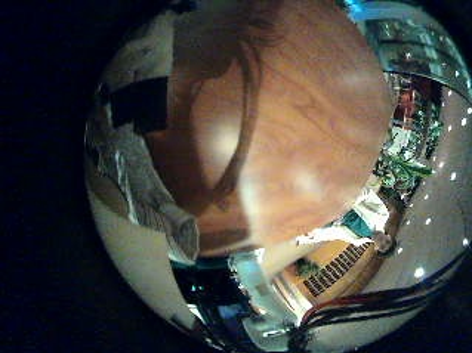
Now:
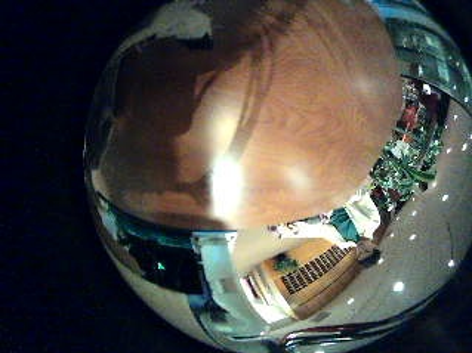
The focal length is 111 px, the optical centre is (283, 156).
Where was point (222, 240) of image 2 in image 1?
[252, 255]
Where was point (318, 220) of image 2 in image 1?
[330, 224]
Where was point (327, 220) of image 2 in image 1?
[339, 222]
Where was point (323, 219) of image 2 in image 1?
[334, 222]
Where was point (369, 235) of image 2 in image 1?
[380, 228]
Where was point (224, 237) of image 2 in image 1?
[253, 253]
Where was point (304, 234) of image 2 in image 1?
[319, 238]
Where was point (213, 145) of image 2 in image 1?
[253, 208]
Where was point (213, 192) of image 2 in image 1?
[254, 230]
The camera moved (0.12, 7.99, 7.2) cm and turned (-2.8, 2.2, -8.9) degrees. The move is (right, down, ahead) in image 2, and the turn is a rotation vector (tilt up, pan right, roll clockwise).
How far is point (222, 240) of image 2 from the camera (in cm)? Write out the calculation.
Match in image 1: (252, 255)
Lens distortion: too large to triangulate
Estimated depth ≈ 25.5 cm
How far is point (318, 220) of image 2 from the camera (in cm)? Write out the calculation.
Match in image 1: (330, 224)
Lens distortion: too large to triangulate
Estimated depth ≈ 74.2 cm
